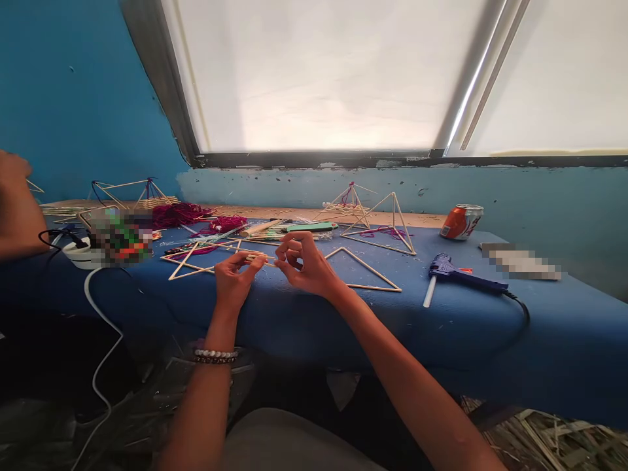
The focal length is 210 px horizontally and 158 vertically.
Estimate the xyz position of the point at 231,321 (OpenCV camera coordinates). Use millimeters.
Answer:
(-129, 178, 310)

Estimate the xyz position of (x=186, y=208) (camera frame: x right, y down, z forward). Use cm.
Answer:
(-45.5, -12.6, 69.3)

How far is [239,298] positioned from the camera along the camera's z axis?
31.2 centimetres

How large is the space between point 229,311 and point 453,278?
0.390m

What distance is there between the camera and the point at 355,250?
1.697ft

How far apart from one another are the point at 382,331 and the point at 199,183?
1.023 metres

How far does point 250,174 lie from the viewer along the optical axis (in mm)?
868

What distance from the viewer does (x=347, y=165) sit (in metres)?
0.816

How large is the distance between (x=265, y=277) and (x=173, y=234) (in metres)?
0.395

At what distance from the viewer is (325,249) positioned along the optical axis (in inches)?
20.12

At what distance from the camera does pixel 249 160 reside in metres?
0.838

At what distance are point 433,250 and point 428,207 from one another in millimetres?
440

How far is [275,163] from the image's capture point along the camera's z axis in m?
0.832

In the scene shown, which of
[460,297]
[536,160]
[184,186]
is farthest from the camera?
[184,186]

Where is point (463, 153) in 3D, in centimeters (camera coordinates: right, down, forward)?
(49.6, -36.5, 75.5)

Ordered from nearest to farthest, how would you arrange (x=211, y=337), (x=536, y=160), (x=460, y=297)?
(x=211, y=337), (x=460, y=297), (x=536, y=160)

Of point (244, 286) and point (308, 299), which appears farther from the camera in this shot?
point (308, 299)

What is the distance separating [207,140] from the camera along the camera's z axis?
2.626 feet

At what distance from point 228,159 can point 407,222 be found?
778mm

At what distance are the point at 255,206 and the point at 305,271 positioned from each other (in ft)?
2.475

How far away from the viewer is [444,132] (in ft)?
2.393

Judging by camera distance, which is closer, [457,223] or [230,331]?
[230,331]

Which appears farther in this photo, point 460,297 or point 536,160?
point 536,160
